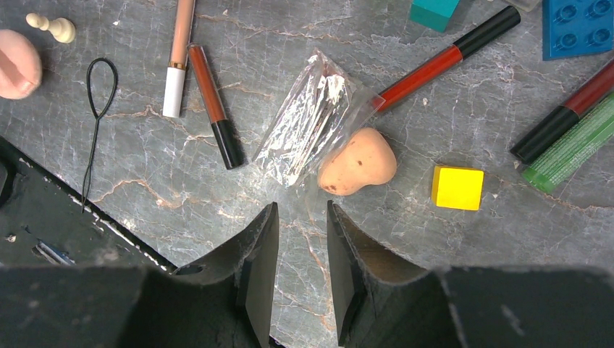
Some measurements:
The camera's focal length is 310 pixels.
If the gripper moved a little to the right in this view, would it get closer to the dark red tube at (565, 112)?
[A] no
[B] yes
B

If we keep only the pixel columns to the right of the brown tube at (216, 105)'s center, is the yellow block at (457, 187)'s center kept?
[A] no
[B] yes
B

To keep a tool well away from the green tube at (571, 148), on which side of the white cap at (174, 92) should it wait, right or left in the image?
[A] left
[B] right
A

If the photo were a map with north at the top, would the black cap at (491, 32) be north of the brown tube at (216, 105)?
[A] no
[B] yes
B

